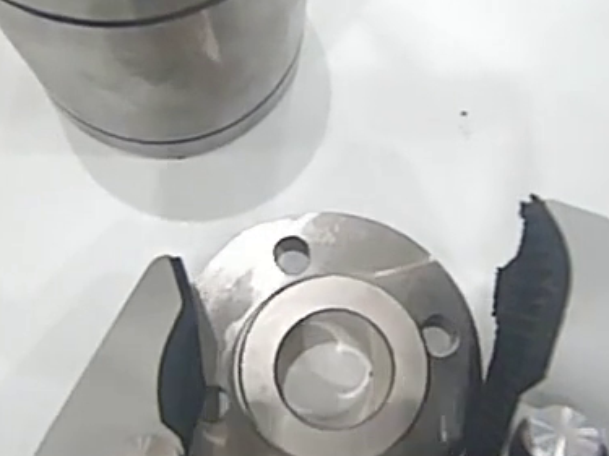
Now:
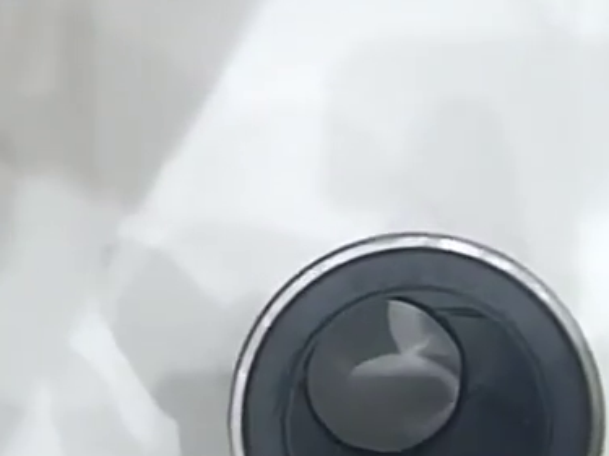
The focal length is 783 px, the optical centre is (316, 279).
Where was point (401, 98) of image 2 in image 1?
out of view
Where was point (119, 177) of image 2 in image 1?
out of view
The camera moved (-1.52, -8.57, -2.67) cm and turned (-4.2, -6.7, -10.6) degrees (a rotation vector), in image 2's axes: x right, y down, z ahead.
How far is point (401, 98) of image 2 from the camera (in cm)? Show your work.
Same point in image 1: out of view, so can't triangulate
Depth ≈ 18.0 cm
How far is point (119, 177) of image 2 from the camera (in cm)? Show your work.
Same point in image 1: out of view, so can't triangulate
Depth ≈ 18.3 cm
